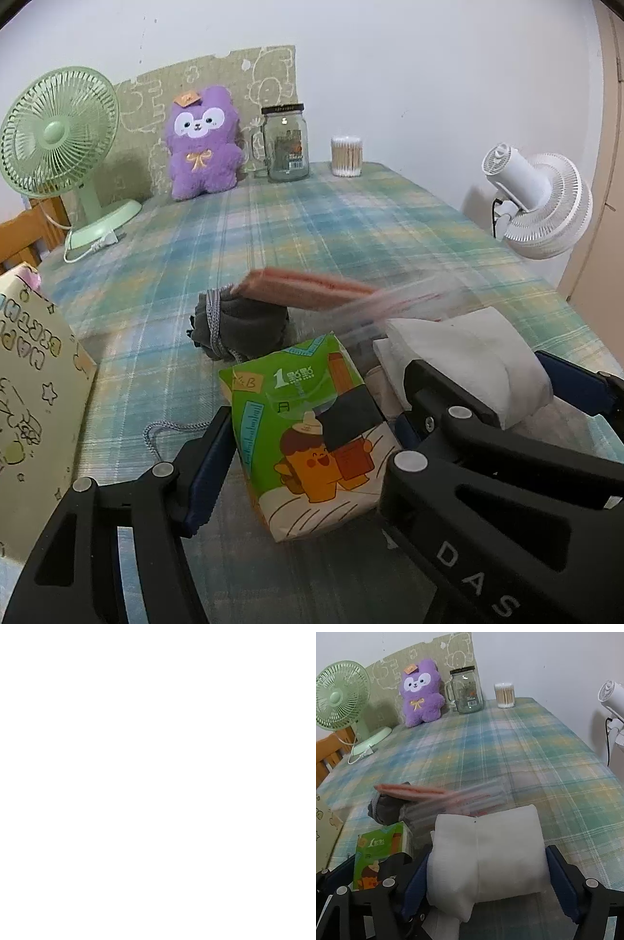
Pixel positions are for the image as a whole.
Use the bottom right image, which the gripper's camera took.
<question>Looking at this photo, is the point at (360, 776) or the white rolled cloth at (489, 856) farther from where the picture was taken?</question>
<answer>The point at (360, 776) is further.</answer>
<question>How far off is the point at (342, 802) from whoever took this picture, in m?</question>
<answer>Around 0.280 m.</answer>
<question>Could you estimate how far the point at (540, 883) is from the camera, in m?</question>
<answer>About 0.089 m from the camera.</answer>
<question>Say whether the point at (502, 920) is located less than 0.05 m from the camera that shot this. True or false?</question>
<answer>False</answer>
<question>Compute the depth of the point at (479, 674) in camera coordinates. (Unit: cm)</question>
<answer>I'd estimate 50.2 cm.</answer>
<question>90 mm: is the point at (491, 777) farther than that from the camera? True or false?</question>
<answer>True</answer>
